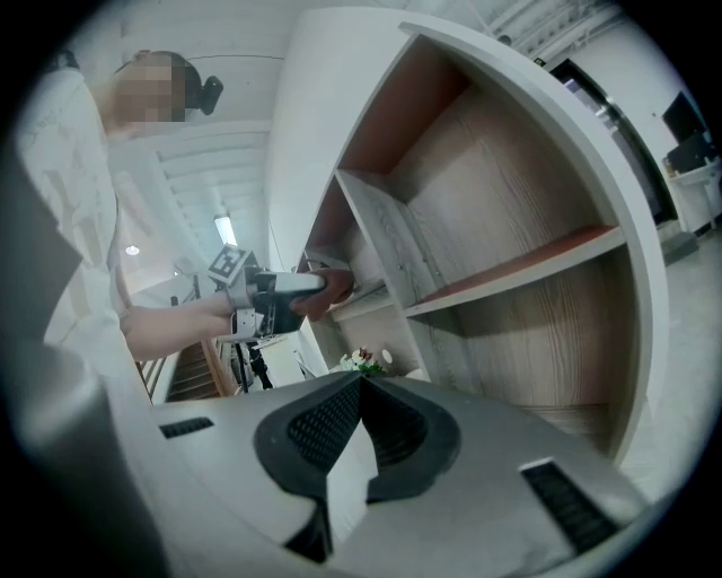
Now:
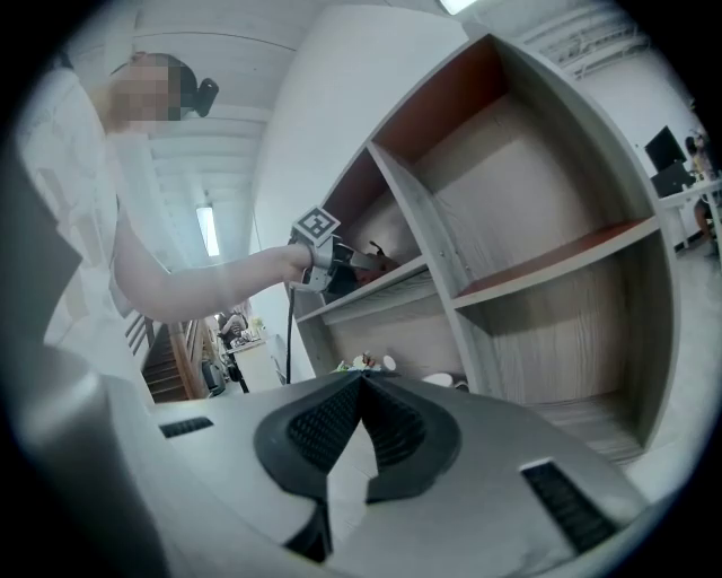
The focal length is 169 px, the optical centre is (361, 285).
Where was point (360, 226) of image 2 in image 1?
[352, 234]
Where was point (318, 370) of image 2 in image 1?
[329, 365]
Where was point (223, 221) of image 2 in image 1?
[242, 228]
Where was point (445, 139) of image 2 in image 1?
[412, 147]
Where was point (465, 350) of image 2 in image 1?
[418, 353]
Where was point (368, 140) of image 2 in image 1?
[335, 167]
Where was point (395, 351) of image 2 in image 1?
[390, 346]
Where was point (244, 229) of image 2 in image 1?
[261, 233]
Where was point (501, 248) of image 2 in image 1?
[469, 254]
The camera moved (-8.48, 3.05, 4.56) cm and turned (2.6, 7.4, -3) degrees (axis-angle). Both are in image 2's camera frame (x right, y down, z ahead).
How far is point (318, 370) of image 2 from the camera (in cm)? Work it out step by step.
Same point in image 1: (329, 365)
Lens distortion: too large to triangulate
Estimated depth ≈ 66.3 cm
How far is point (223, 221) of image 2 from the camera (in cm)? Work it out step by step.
Same point in image 1: (242, 228)
Lens distortion: too large to triangulate
Estimated depth ≈ 210.6 cm
